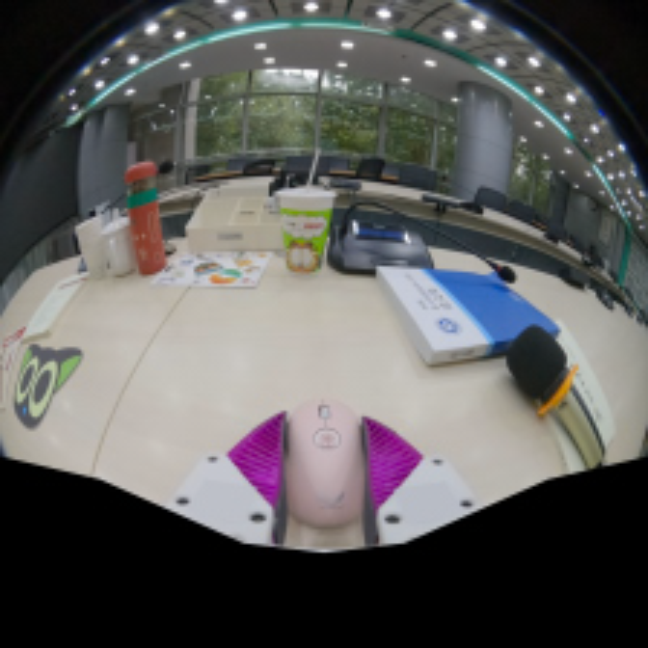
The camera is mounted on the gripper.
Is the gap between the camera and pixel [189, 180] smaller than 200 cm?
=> No.
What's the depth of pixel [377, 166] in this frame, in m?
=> 2.318 m.
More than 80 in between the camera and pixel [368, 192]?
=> No.
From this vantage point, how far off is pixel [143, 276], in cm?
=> 39.2 cm.
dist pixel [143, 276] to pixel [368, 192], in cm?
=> 131.8 cm.
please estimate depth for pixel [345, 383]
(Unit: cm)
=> 24.0 cm.
